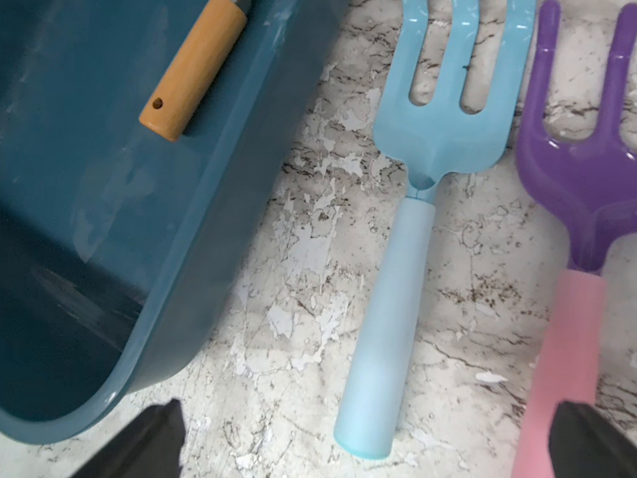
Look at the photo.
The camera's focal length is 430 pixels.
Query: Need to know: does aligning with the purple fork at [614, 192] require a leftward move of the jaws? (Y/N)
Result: N.
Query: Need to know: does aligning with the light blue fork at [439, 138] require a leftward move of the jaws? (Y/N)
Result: N.
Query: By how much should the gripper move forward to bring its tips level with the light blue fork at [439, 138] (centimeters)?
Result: Roughly 13.2 cm ahead of the tips.
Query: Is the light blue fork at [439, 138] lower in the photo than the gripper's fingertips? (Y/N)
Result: N.
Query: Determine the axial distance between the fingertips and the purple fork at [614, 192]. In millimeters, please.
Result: Approx. 96 mm.
